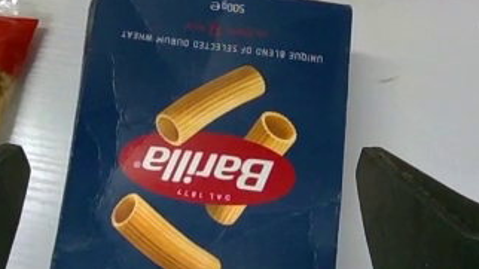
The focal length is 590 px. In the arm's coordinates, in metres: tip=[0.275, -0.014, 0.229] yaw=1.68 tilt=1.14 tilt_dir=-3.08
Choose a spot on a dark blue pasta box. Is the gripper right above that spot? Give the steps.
Dark blue pasta box: at (197, 244)
Where the gripper would land: (175, 199)
Error right in the picture ≈ 0.011 m
Error up in the picture ≈ -0.021 m
Picture right, in the arm's axes = (cos(yaw), sin(yaw)) = (cos(1.68), sin(1.68)) = (-0.109, 0.994)
Picture up, in the arm's axes = (-sin(yaw), cos(yaw)) = (-0.994, -0.109)
Move = error right * picture right + error up * picture up = 0.011 * (-0.109, 0.994) + (-0.021) * (-0.994, -0.109) = (0.020, 0.013) m
New position = tip + move = (0.275, -0.014) + (0.020, 0.013) = (0.295, -0.001) m
Distance to move = sqrt(0.020^2 + 0.013^2) = 0.024 m
Lined up (within 0.02 m)? 0.024 >= 0.02, so no
